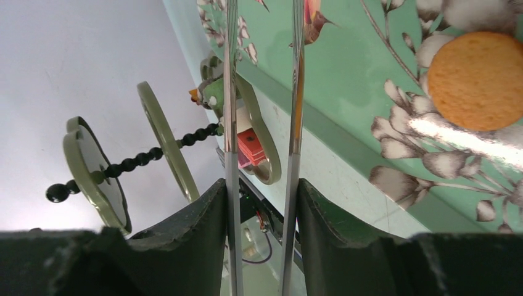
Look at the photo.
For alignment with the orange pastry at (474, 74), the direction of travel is right.
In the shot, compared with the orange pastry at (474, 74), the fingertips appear lower.
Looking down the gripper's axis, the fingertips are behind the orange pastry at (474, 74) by 16 millimetres.
